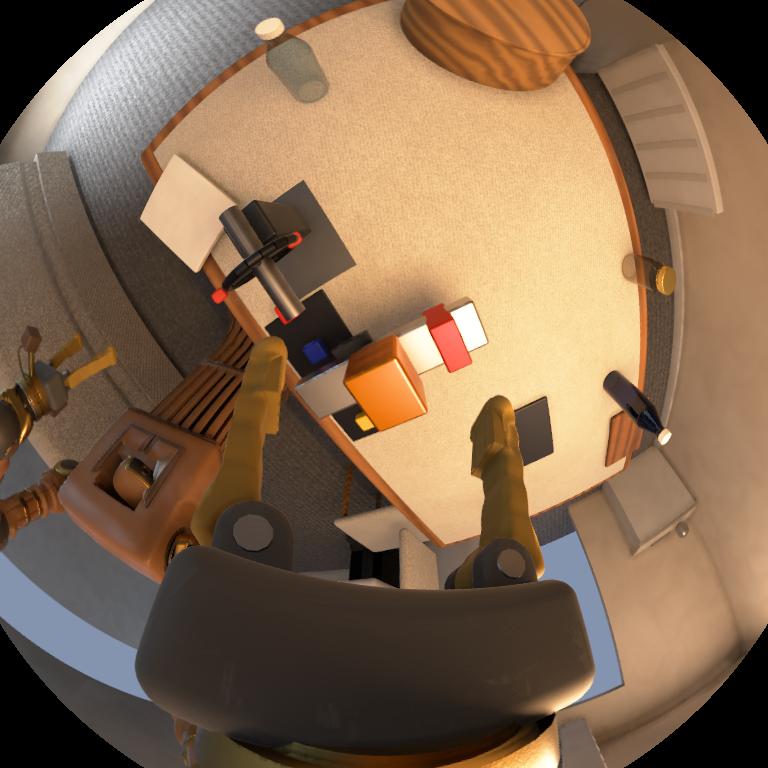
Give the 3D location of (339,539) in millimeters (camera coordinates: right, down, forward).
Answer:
(-468, 1636, 2528)

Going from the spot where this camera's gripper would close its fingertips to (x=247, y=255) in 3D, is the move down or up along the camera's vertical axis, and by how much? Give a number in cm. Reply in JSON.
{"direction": "up", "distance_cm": 15.0}

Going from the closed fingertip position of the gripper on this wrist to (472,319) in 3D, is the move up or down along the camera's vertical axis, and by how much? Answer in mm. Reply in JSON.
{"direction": "up", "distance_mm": 99}

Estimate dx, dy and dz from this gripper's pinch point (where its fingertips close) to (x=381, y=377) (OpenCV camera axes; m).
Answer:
(-0.004, -0.011, 0.203)

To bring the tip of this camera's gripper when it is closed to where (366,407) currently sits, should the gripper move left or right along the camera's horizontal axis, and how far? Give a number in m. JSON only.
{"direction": "left", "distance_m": 0.025}

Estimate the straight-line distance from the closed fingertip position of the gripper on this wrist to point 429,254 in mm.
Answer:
398

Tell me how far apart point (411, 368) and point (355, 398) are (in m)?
0.09

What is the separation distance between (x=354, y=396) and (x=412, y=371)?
3.55 inches

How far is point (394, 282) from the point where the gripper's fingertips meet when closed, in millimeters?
390

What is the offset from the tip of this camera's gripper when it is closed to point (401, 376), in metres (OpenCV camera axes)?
(0.020, -0.012, 0.202)

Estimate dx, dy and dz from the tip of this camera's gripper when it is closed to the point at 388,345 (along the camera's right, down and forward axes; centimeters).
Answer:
(0.5, -5.4, 22.5)

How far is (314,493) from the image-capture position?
2.07 meters

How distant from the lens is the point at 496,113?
0.29 m

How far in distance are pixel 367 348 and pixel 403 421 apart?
116 millimetres

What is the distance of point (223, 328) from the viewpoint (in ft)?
4.34

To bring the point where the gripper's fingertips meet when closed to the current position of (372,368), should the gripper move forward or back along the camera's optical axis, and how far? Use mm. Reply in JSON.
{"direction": "forward", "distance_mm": 198}

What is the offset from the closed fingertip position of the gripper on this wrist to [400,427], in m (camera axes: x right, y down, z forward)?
(0.039, 0.103, 0.523)

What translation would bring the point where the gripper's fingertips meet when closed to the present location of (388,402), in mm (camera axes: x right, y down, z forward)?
(5, 22, 223)

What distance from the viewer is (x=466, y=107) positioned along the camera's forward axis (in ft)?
0.94

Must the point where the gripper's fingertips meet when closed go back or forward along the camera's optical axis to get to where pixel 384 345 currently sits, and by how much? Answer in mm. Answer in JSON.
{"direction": "forward", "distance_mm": 232}
